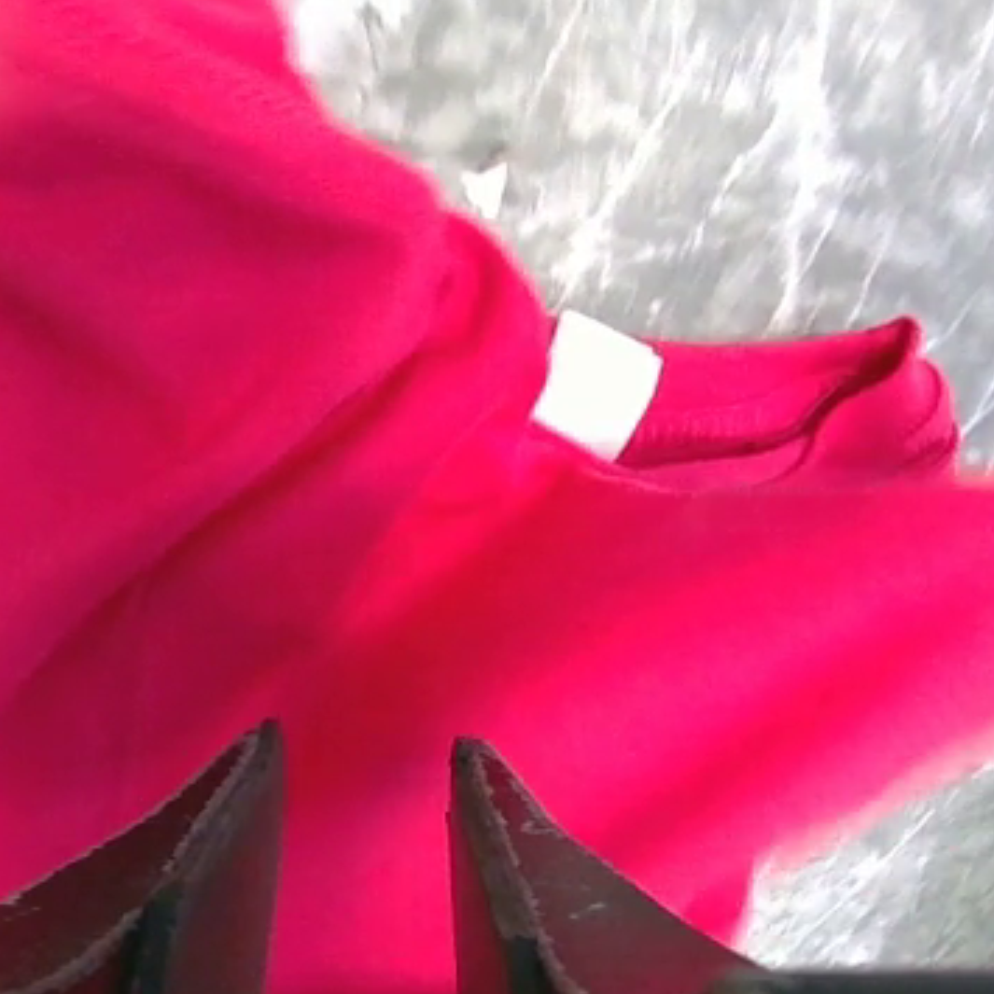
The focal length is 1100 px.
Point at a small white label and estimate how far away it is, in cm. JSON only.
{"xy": [600, 385], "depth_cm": 20.7}
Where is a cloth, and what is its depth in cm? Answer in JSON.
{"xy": [222, 474], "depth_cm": 15.9}
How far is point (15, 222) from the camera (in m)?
0.143
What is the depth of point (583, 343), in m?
0.205
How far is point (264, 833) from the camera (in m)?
0.125
